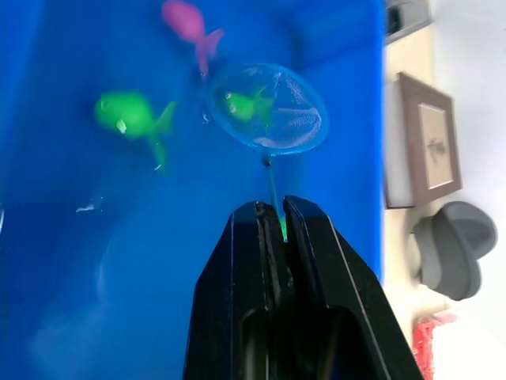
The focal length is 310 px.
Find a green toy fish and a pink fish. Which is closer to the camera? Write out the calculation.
Green toy fish: at (123, 112), depth ≈ 14.2 cm
Pink fish: at (182, 16), depth ≈ 17.3 cm
Comparison: 14.2 < 17.3
Closer: green toy fish
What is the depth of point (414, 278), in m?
0.376
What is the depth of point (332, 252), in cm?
6.5
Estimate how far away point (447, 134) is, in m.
0.447
